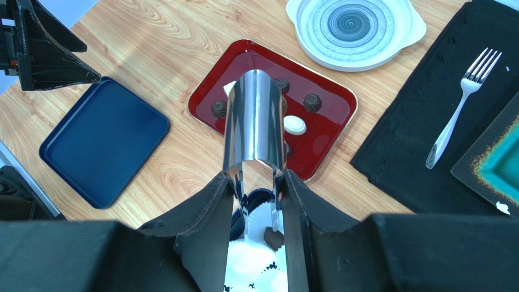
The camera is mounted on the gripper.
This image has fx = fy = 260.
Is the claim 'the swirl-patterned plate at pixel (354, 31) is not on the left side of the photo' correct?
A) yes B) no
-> A
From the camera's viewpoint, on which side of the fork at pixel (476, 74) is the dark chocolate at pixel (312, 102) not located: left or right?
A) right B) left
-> A
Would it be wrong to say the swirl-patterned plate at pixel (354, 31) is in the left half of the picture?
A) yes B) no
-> A
